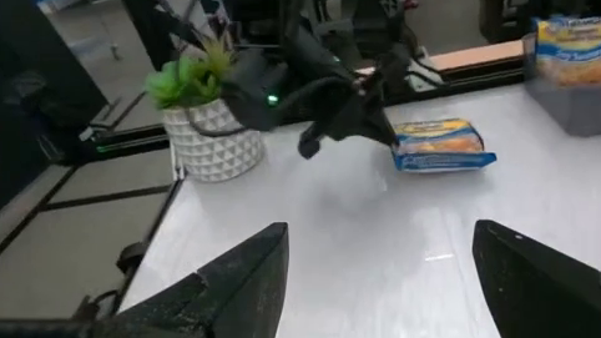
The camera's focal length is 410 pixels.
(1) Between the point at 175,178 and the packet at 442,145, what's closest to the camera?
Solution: The nearer one is the packet at 442,145.
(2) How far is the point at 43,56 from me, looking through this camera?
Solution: 278.4cm.
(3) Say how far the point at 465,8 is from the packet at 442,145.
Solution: It's about 333.8cm.
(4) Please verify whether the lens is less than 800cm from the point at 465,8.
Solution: Yes
